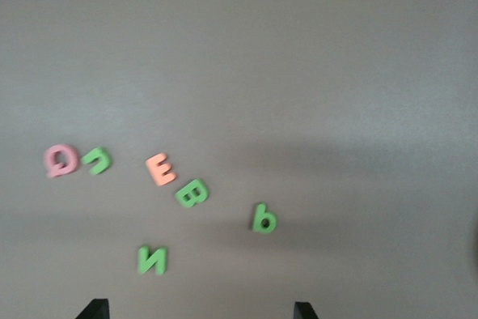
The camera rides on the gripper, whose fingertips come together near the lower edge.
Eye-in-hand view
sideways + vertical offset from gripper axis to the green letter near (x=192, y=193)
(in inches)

0.9in to the left, 2.0in up

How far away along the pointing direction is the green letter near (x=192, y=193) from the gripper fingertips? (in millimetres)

188mm

